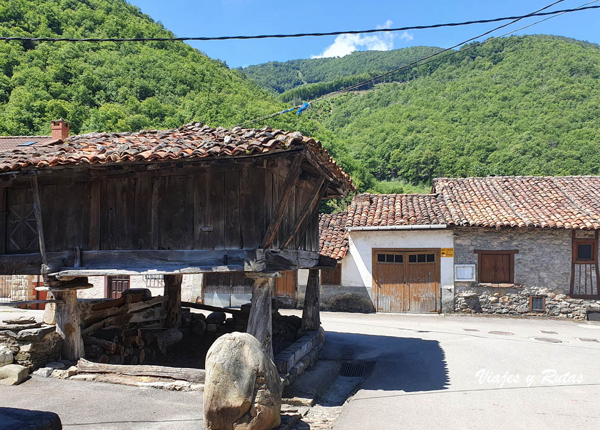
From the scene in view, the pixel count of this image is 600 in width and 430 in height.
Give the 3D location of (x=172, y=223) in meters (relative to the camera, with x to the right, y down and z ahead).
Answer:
(-1.87, 0.13, 6.88)

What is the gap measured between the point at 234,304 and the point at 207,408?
13265mm

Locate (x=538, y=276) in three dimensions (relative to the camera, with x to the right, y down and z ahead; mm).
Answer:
(7966, 2046, 15559)

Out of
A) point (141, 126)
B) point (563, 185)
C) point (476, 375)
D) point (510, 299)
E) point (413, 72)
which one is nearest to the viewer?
point (476, 375)

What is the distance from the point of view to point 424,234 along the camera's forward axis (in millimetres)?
16190

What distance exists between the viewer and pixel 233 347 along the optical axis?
5.30 metres

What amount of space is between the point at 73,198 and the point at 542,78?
55805 mm

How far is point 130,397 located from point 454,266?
40.7 ft

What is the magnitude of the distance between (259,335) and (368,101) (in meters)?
59.8

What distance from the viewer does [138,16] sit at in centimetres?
5895

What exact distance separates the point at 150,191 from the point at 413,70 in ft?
244

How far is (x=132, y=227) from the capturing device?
7068mm

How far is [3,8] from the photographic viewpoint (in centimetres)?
4109

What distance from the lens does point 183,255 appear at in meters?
6.70

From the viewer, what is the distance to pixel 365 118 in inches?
2247

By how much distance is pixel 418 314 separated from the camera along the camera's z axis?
1626cm

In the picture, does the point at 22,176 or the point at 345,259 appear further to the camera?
the point at 345,259

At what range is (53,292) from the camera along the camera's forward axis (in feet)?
24.6

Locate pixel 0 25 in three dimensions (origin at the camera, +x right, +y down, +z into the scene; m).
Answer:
(-25.13, -15.89, 39.30)

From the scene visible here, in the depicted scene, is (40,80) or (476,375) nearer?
(476,375)

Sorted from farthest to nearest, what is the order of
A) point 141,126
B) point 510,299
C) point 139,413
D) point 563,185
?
point 141,126 > point 563,185 > point 510,299 > point 139,413

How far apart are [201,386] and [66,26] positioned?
1941 inches

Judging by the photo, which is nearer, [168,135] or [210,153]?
[210,153]
